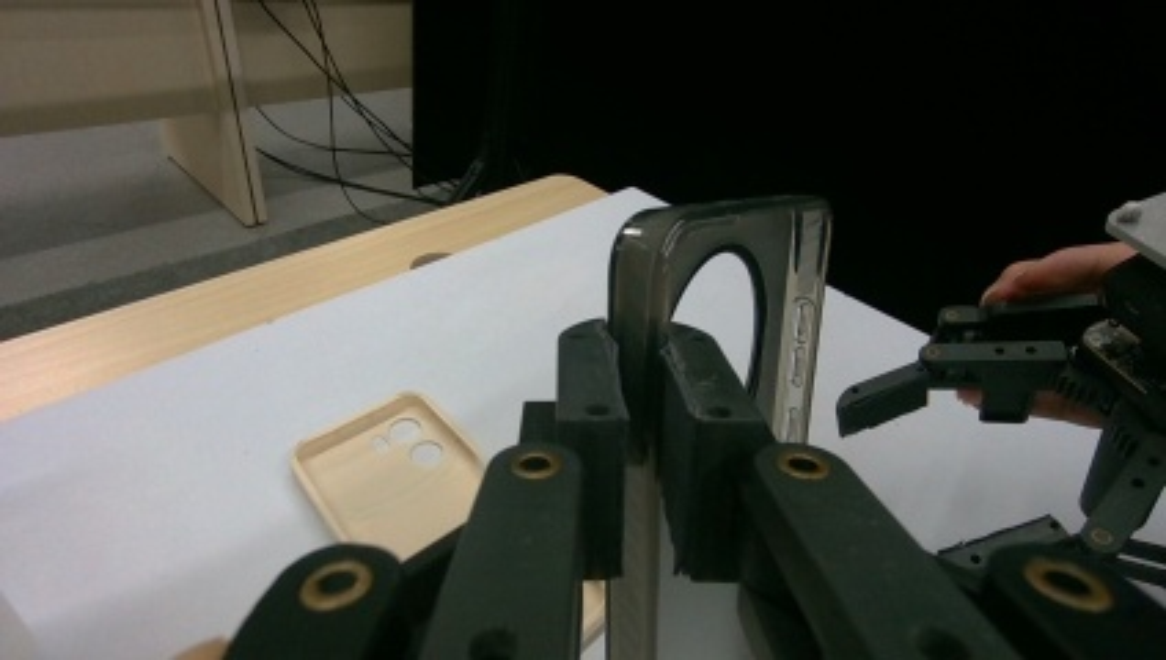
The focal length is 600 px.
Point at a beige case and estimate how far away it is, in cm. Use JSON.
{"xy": [391, 468], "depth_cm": 31.5}
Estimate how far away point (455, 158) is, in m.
1.581
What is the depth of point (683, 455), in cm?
8.2
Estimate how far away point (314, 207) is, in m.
1.810
